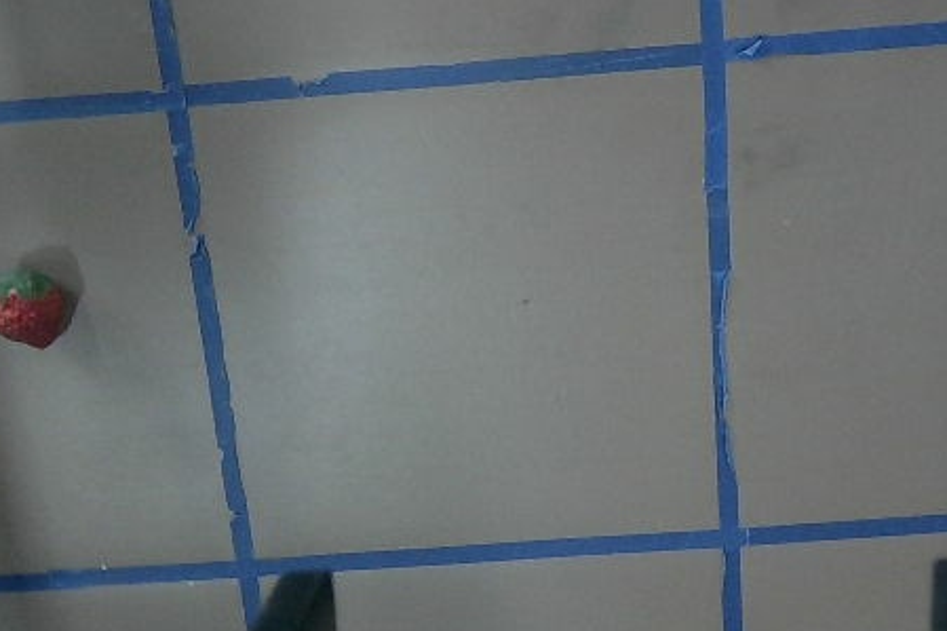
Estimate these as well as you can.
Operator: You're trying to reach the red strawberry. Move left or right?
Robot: left
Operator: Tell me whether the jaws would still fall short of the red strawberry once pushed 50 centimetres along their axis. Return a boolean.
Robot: False
